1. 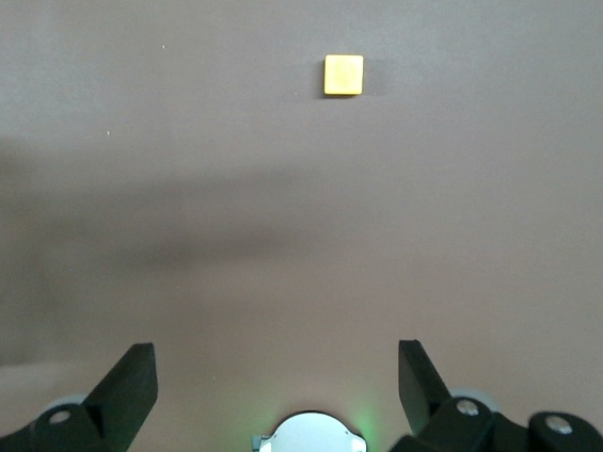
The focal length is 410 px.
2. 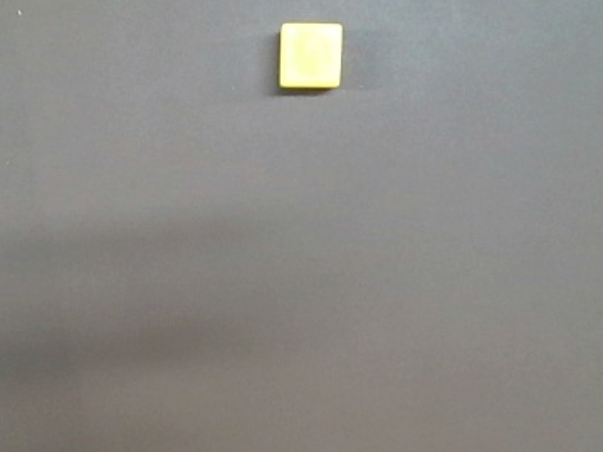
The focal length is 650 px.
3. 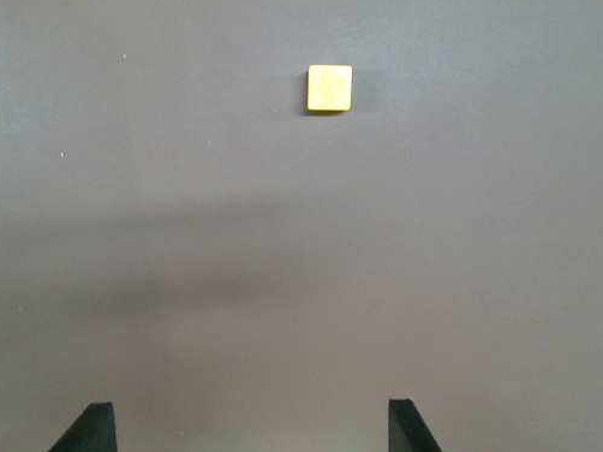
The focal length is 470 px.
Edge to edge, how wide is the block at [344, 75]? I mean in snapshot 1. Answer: about 5.2 cm
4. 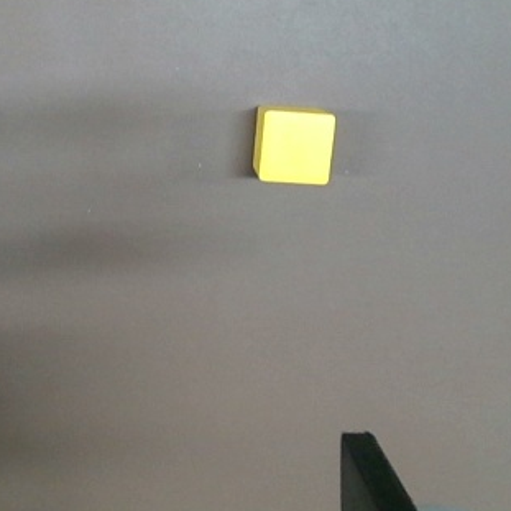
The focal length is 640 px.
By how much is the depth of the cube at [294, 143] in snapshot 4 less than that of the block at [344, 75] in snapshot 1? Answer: 10.6 cm
